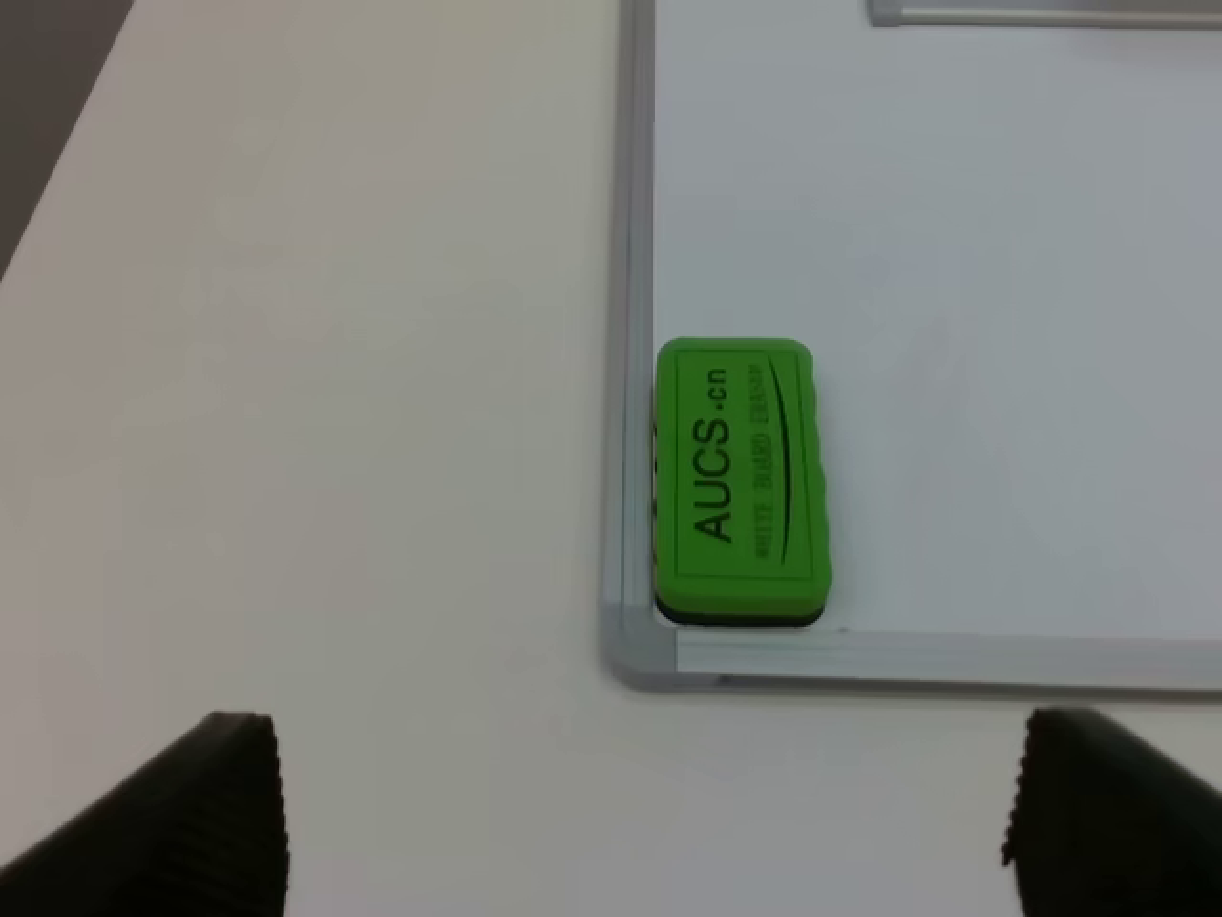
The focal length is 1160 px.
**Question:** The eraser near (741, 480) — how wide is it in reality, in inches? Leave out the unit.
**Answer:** 2.2

